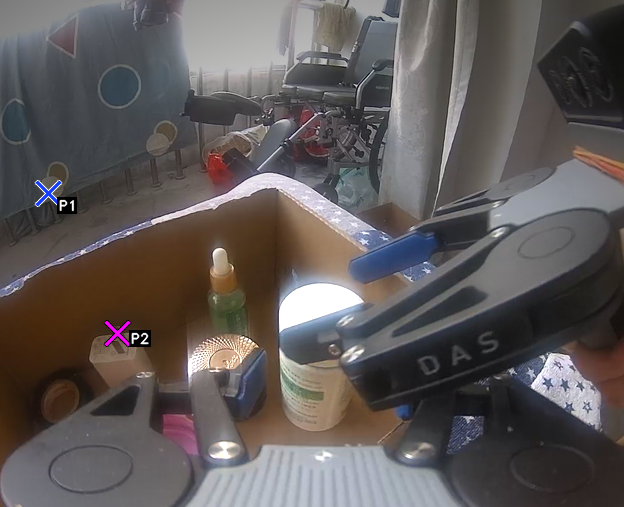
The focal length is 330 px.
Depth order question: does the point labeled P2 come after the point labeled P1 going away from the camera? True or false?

False.

